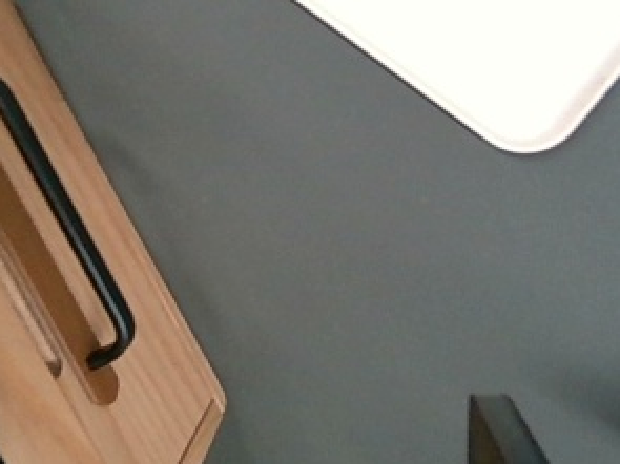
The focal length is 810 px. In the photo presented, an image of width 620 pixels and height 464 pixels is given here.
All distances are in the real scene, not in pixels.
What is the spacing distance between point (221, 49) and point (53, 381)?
22.8 centimetres

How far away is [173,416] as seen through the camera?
502mm

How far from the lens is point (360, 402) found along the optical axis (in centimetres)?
57.4

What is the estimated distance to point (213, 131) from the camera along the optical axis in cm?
52.5

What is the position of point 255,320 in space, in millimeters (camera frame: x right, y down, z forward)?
(-38, 59, 566)

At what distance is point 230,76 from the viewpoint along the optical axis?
0.512 meters

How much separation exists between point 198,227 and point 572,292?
0.805ft

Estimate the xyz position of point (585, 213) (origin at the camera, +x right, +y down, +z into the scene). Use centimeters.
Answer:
(17.0, -1.3, 51.0)

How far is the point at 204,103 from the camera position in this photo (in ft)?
1.706

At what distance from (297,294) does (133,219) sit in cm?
12.3

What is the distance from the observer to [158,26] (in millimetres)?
507

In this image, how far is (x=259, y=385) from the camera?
58.1 cm

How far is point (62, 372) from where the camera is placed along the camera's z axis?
0.410 meters

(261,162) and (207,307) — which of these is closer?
(261,162)

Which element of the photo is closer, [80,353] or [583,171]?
[80,353]

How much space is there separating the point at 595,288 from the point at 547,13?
0.176 metres

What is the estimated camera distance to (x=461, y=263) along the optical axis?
1.746 feet

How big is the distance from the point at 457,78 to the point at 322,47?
85 millimetres

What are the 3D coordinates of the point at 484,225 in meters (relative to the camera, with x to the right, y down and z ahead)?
(0.110, -0.005, 0.522)

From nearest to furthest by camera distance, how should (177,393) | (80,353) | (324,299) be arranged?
1. (80,353)
2. (177,393)
3. (324,299)

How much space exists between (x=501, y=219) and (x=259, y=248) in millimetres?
158

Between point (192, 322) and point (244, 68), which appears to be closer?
point (244, 68)

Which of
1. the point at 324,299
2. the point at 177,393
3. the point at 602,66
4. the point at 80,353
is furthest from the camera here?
the point at 324,299
